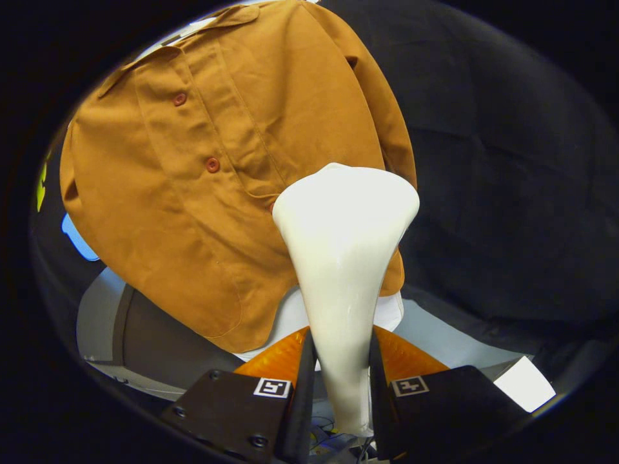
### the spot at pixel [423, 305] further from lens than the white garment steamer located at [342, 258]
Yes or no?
yes

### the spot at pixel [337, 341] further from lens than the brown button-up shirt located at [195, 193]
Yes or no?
no

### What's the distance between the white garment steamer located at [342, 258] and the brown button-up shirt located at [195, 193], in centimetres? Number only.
17.4

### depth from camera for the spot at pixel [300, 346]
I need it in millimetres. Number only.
110

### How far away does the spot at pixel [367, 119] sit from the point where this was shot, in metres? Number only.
0.198

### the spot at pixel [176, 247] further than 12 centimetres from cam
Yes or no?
yes

